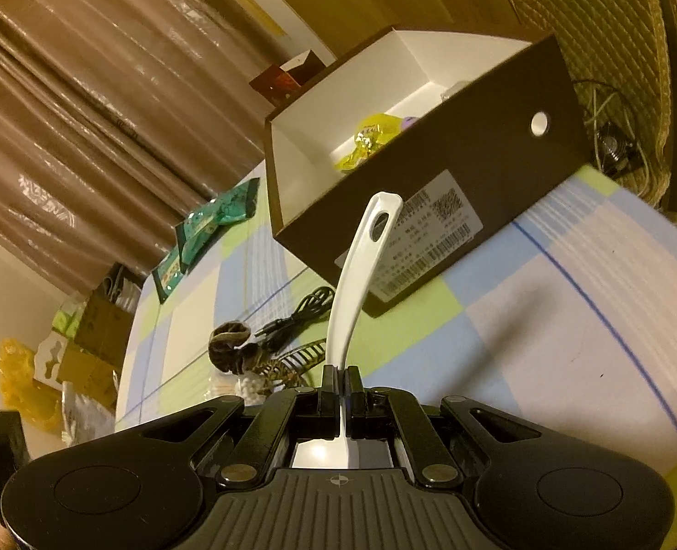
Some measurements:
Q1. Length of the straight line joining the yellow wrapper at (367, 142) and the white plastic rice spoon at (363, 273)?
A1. About 14.0 inches

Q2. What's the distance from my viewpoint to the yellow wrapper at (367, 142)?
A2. About 17.1 inches

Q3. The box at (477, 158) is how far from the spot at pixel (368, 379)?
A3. About 7.1 inches

